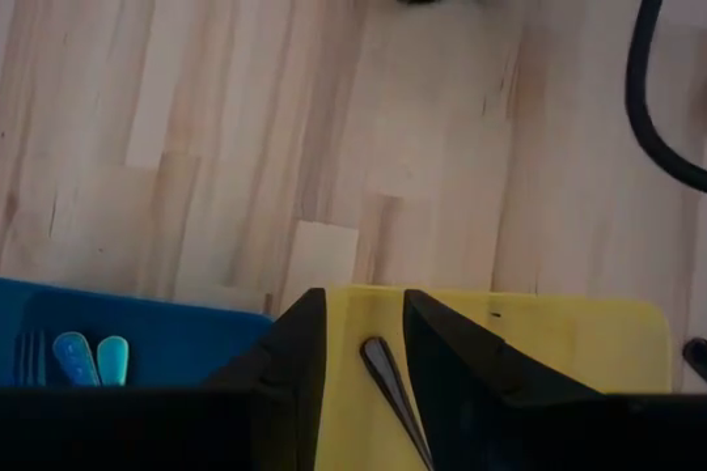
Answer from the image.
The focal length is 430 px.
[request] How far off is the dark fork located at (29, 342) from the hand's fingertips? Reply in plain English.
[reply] The gap between the jaw tips and the dark fork located at (29, 342) is about 260 mm.
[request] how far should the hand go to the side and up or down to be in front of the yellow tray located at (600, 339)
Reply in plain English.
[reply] Depth aside, aligning with the yellow tray needs a move of 168 mm right and 105 mm down.
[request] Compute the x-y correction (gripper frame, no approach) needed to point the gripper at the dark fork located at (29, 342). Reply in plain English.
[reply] The sideways and vertical offset from the gripper's axis to the dark fork located at (29, 342) is 205 mm left and 96 mm down.
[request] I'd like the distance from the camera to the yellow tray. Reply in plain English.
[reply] The depth of the yellow tray is 284 mm.
